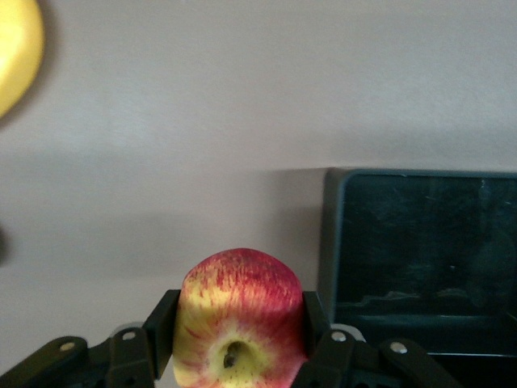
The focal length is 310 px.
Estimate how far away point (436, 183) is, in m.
0.329
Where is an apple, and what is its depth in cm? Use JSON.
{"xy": [239, 282], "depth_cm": 13.7}
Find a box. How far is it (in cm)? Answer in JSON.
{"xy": [420, 243], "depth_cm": 34.3}
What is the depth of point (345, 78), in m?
0.312
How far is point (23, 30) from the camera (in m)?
0.280
